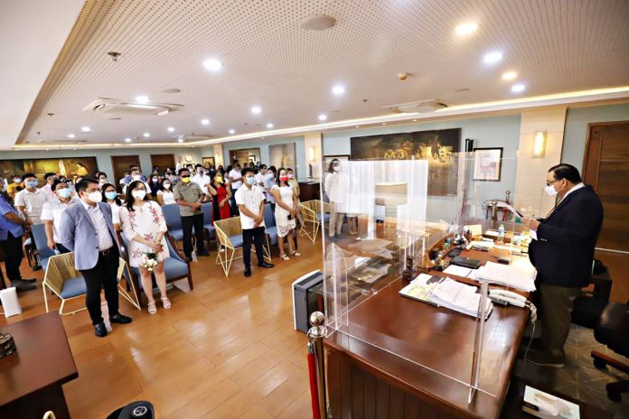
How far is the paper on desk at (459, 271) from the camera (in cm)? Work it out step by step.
Opposite edges: (445, 268), (469, 273)
Physical span ≈ 19.4 cm
Apparent span = √((469 - 445)² + (273 - 268)²) = 25 px
Focal length ≈ 280 px
Distance from the camera = focal length · physical span / apparent span = 280 · 19.4 / 25 = 217.3 cm
